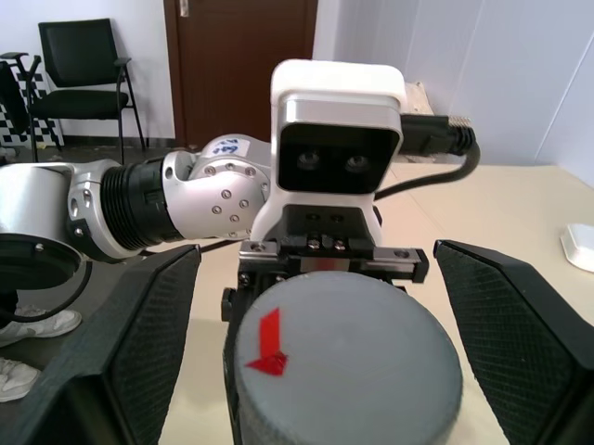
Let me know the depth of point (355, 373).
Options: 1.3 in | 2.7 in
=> 2.7 in
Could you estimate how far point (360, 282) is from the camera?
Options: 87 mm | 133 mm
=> 87 mm
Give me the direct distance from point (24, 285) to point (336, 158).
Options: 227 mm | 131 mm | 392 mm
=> 227 mm
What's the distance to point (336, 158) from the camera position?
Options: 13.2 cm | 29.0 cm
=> 13.2 cm
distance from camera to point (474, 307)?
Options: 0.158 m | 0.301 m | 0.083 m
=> 0.083 m
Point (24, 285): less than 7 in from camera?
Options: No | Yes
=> No
